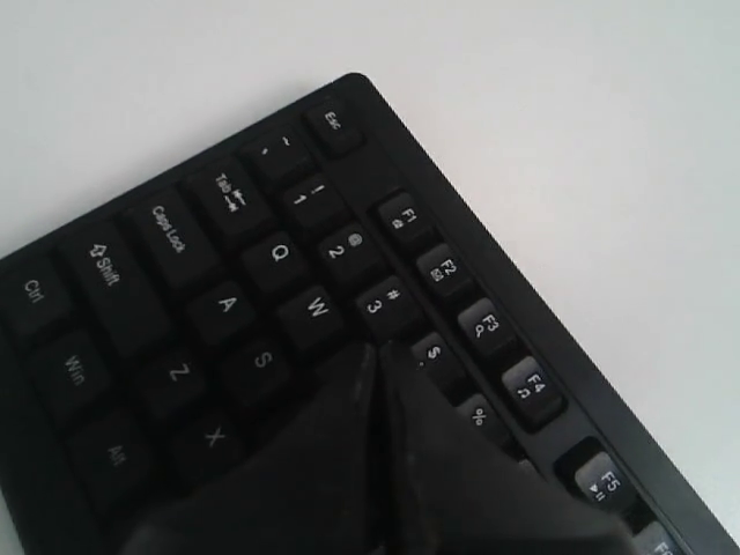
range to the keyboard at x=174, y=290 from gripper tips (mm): 67
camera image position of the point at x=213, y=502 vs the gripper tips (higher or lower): lower
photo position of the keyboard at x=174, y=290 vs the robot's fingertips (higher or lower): higher
